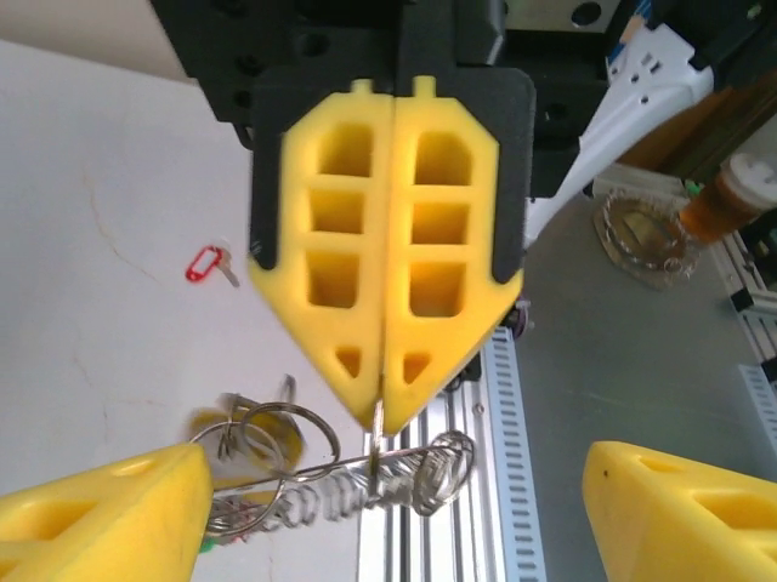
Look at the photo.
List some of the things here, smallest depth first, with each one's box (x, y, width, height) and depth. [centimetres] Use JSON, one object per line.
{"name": "red key tag", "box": [186, 245, 37, 38], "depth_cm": 51.1}
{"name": "glass of amber liquid", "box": [679, 153, 98, 92], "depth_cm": 65.9}
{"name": "glass ashtray", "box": [594, 193, 105, 97], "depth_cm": 72.4}

